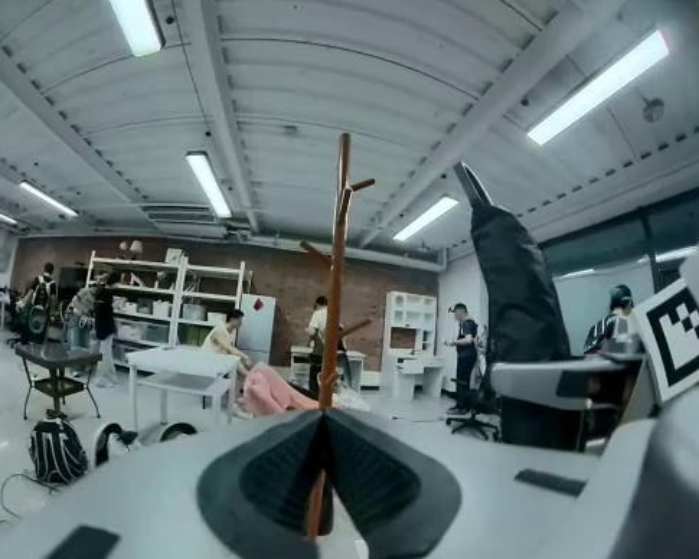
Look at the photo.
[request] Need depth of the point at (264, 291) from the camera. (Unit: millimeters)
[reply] 3356 mm
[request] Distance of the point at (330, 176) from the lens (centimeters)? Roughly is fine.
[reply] 232 cm
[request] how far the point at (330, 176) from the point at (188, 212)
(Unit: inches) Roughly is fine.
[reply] 83 in
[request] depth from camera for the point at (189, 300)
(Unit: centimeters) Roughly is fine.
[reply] 275 cm
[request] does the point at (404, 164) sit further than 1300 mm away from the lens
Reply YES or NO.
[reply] YES
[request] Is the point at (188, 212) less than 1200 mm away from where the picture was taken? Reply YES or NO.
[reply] NO
